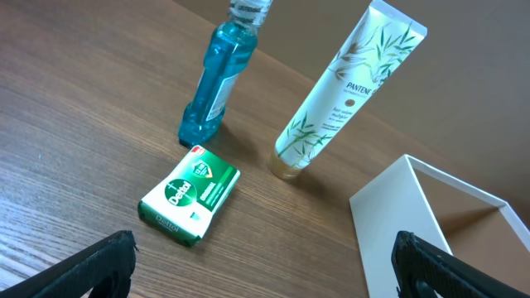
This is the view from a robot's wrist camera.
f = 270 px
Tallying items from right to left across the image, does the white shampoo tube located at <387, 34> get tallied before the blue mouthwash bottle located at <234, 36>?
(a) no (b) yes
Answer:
b
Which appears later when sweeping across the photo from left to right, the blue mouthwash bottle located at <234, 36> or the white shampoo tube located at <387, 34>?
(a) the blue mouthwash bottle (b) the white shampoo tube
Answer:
b
